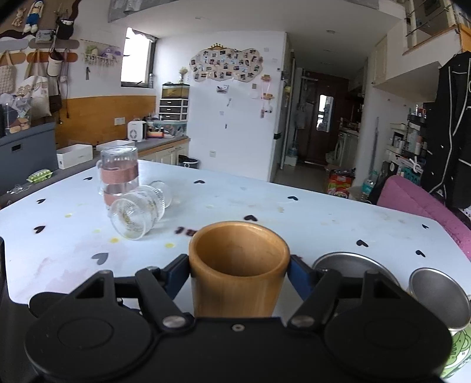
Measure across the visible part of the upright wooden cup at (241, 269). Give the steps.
Real span ≈ 5.4 cm
Edge pixels: (191, 269), (287, 269)
Apparent span = 287 - 191 = 96 px
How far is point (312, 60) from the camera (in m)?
2.74
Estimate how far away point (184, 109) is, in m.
2.40
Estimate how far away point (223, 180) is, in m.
0.61
